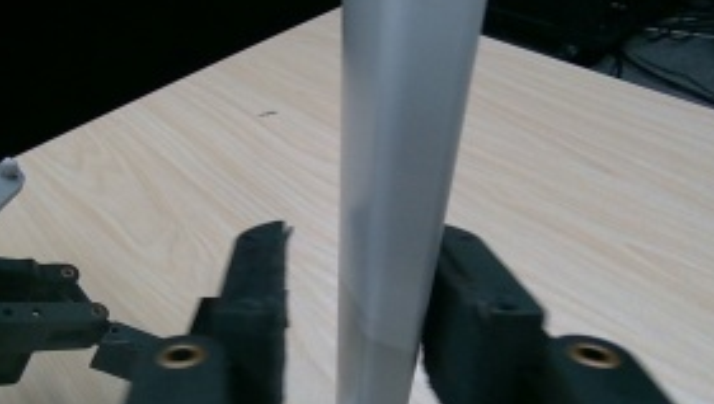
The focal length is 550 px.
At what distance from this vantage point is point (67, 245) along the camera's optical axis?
0.338m

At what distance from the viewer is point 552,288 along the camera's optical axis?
0.991ft

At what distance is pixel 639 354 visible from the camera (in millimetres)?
271

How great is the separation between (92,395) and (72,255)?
108mm

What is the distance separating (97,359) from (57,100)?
1000 millimetres

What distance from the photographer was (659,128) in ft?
1.346

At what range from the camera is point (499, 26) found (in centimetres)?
191.0

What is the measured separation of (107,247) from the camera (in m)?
0.335

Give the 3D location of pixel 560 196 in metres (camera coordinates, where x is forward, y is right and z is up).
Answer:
(0.358, 0.126, 0.003)

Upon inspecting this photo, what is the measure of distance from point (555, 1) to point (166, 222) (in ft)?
5.492

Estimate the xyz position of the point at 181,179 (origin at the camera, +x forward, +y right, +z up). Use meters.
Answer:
(0.385, -0.125, 0.016)

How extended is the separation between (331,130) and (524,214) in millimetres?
156

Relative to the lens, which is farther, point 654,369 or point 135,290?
point 135,290

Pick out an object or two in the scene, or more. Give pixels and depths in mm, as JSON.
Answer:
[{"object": "post", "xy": [402, 118], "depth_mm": 62}]

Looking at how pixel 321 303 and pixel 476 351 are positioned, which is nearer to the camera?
pixel 476 351

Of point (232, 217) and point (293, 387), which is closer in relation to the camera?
point (293, 387)

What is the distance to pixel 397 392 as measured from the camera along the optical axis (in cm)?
9.2

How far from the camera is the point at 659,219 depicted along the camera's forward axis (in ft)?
1.114
